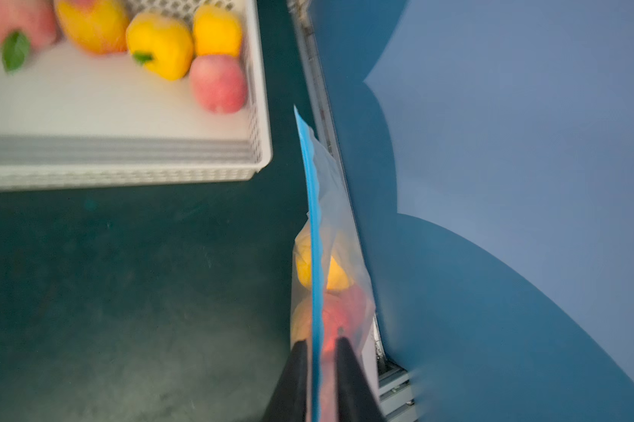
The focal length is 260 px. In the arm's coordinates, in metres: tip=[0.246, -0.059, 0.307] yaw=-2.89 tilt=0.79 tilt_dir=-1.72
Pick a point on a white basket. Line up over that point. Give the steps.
White basket: pixel (83, 120)
Spot straight below the gripper: (243, 302)
Error right in the image ≈ -0.220 m
Error up in the image ≈ 0.217 m
Image right, in the arm's axes = (cos(yaw), sin(yaw)) = (cos(-2.89), sin(-2.89)) = (-0.969, -0.249)
Image up, in the arm's axes = (-sin(yaw), cos(yaw)) = (0.249, -0.969)
Move = error right × image right + error up × image up = -0.220 × (-0.969, -0.249) + 0.217 × (0.249, -0.969) = (0.267, -0.155) m
Goal = tip + move = (0.246, -0.059) + (0.267, -0.155) = (0.513, -0.214) m
Distance to move = √(0.267² + (-0.155)²) = 0.309 m
Lined up before the move (within 0.02 m)? 0.309 ≥ 0.02, so no
